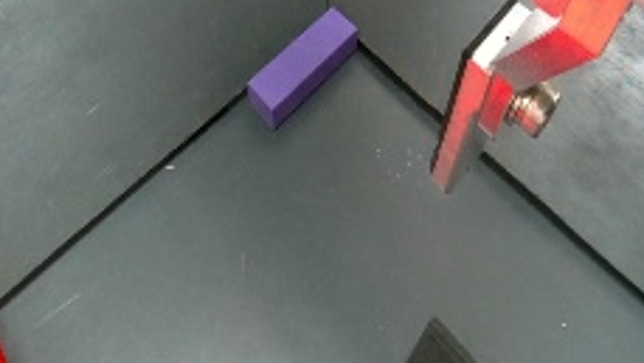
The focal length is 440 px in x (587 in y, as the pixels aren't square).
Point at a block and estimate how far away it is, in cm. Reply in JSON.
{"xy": [322, 49], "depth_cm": 37.6}
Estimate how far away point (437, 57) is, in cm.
35.9
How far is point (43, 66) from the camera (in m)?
0.296
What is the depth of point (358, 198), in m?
0.332
